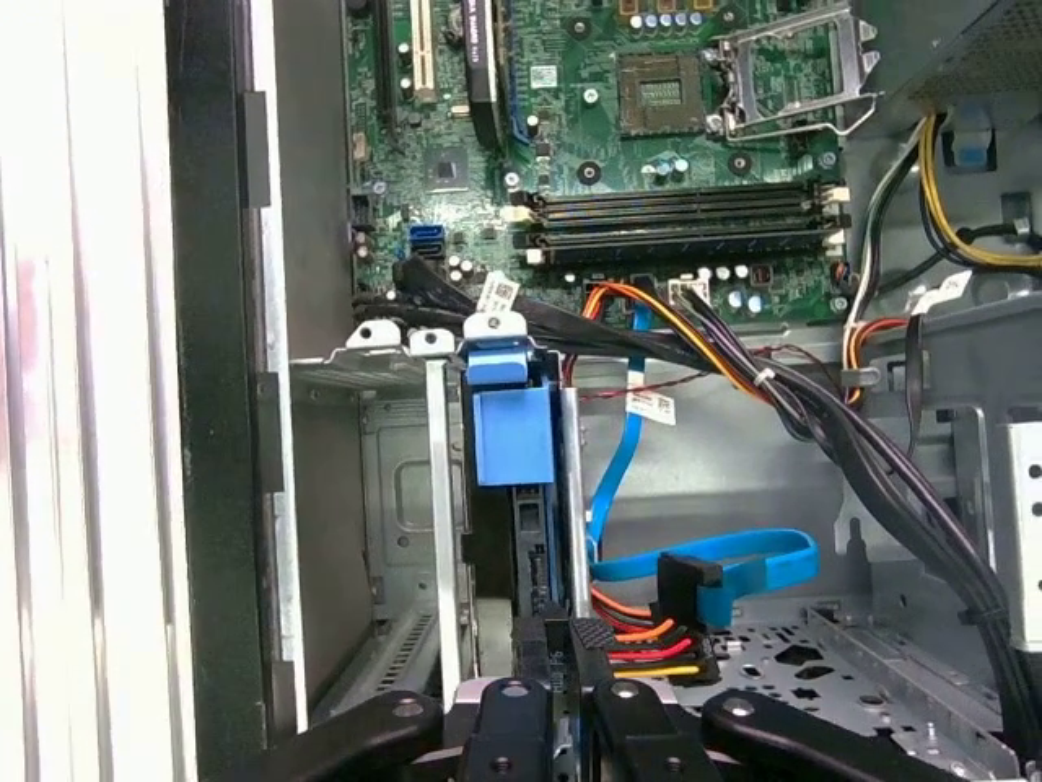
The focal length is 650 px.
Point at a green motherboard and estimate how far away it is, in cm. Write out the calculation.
Position in the image: (609, 139)
Endpoints: (350, 162), (840, 162)
Size in the image = 840 − 350 = 490 px
True size ≈ 24.6 cm
Depth = focal length × true size / size in the image = 650 × 24.6 / 490 = 32.6 cm
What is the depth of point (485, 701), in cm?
10.7
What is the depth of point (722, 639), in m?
0.31
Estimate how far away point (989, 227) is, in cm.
32.4
